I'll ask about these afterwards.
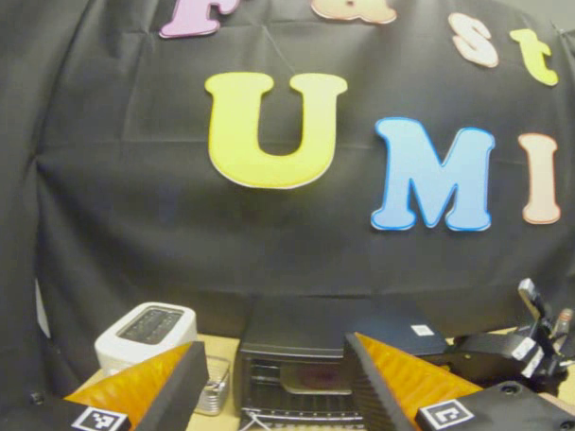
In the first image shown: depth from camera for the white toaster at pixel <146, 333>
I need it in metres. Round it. ~0.46 metres.
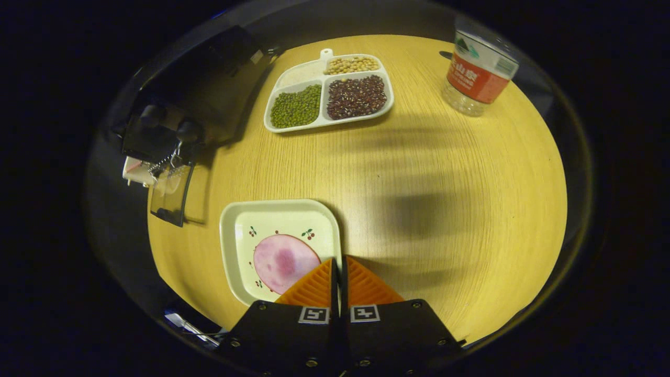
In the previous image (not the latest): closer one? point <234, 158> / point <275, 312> Point <275, 312>.
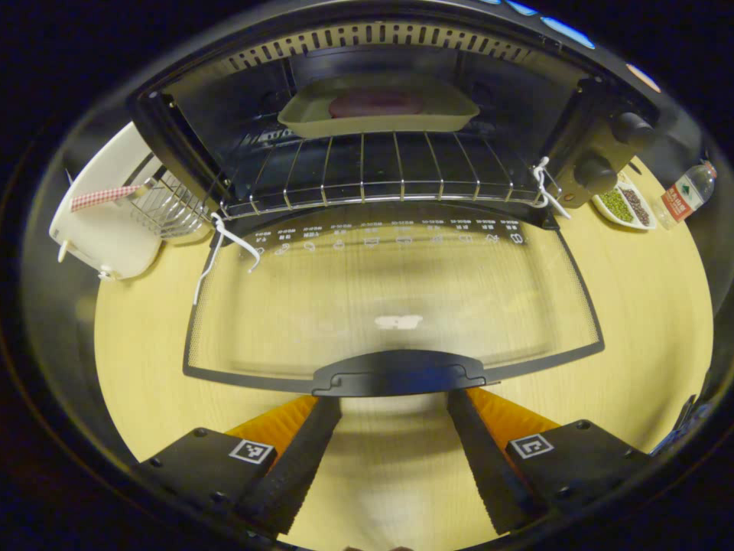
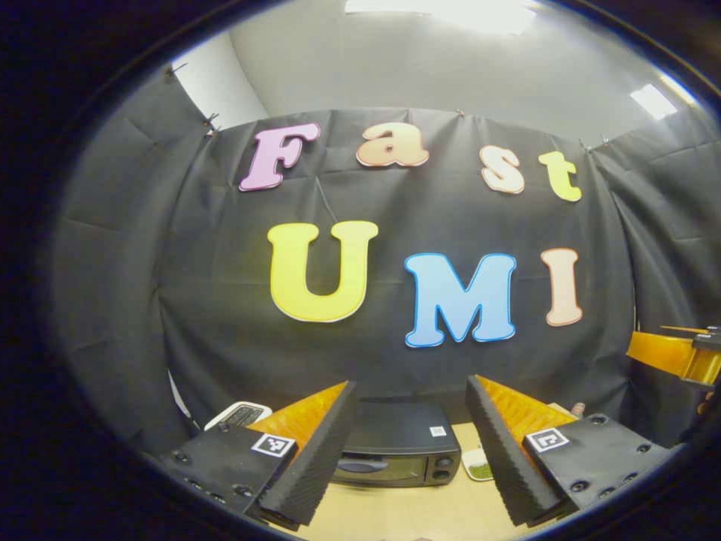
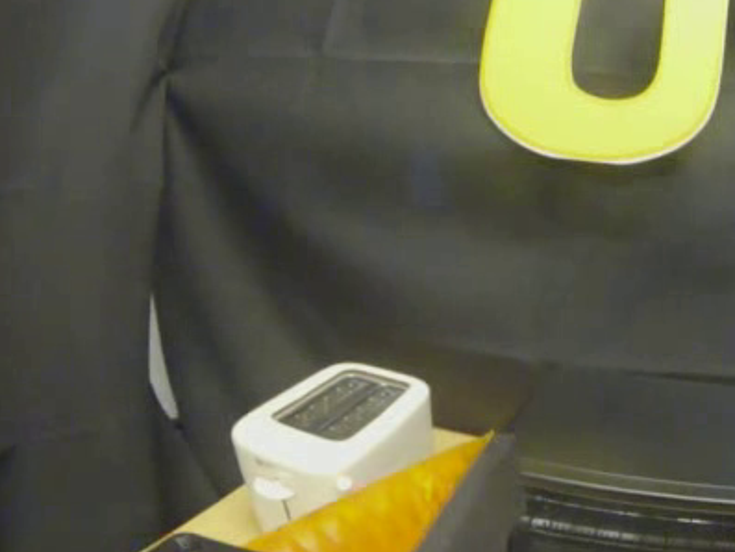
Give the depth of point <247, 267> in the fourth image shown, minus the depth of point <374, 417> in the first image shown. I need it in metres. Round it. 0.53 metres.
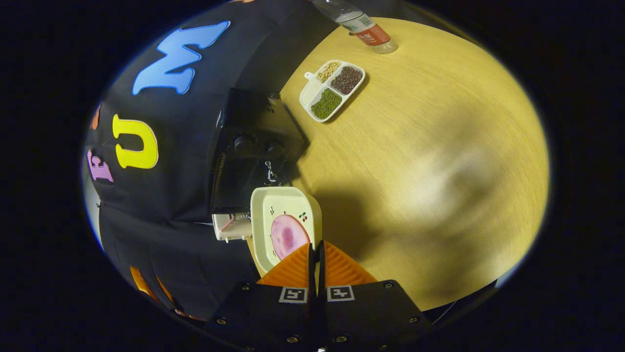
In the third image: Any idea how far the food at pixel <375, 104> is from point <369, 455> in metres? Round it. ~0.32 metres.
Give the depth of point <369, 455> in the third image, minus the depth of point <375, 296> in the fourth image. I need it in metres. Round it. -0.43 metres.
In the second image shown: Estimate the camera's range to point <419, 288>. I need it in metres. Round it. ~0.12 metres.
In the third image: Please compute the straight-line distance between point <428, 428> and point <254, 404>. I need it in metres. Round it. ~0.13 metres.
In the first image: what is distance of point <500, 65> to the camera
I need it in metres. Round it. ~0.67 metres.
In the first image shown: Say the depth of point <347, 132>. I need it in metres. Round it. ~0.71 metres.
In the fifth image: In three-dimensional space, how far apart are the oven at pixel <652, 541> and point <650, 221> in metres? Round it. ~0.42 metres.
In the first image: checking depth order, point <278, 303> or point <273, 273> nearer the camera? Point <278, 303>.
